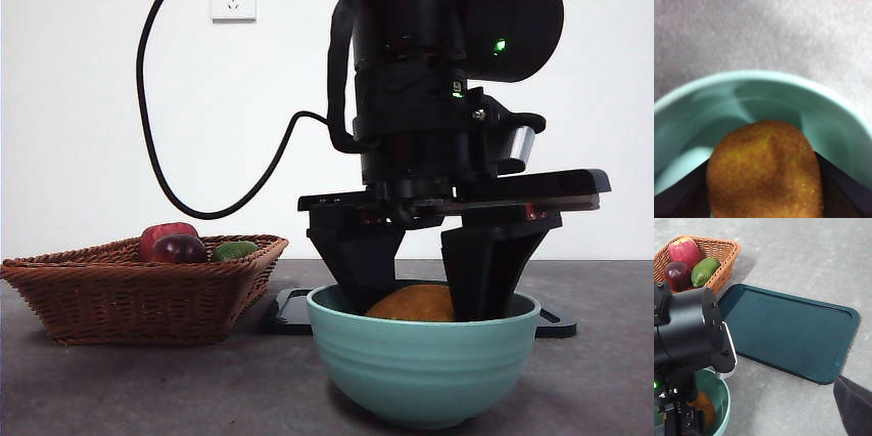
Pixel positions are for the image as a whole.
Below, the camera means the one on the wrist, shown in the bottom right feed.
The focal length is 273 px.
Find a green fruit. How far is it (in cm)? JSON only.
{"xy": [704, 271], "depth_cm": 56.8}
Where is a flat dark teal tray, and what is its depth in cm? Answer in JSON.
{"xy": [789, 331], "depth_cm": 48.4}
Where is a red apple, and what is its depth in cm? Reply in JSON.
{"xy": [686, 249], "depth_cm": 61.0}
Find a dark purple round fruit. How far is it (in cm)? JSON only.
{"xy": [678, 273], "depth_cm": 57.5}
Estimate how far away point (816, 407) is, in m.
0.389
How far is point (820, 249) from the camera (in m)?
0.629
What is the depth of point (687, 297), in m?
0.248
